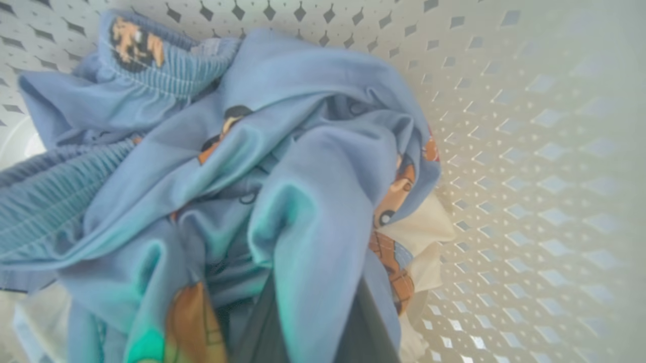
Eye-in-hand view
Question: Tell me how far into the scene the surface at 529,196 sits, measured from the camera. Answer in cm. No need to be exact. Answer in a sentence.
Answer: Looking through the camera, the surface at 529,196 is about 15 cm away.

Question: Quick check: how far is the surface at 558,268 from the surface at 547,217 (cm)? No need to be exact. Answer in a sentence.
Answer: The distance of the surface at 558,268 from the surface at 547,217 is about 3 cm.

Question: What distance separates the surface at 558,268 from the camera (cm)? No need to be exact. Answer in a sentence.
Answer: The camera depth at the surface at 558,268 is 15 cm.

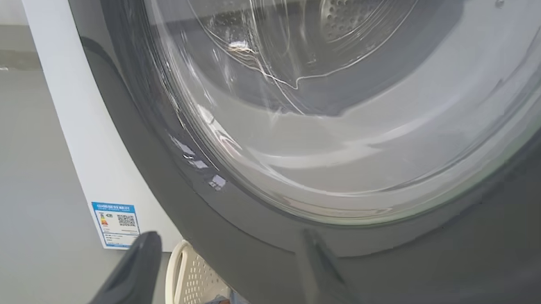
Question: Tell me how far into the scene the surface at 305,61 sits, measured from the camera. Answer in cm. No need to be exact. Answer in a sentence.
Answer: Looking through the camera, the surface at 305,61 is about 43 cm away.

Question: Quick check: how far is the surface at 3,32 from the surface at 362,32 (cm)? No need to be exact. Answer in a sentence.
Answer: The distance of the surface at 3,32 from the surface at 362,32 is about 119 cm.

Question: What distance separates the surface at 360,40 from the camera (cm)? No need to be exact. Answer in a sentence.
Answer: The camera depth at the surface at 360,40 is 41 cm.

